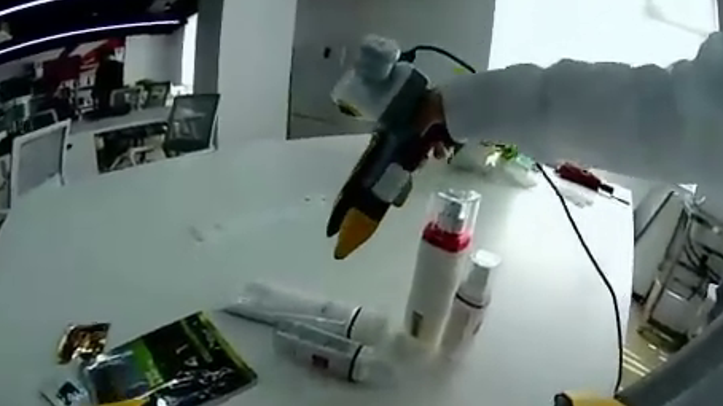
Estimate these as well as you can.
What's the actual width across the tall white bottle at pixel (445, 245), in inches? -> 1.6 in
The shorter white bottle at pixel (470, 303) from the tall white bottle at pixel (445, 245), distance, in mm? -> 56 mm
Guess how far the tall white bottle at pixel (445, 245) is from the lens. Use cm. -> 28.2 cm
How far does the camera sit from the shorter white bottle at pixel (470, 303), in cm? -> 28.1 cm
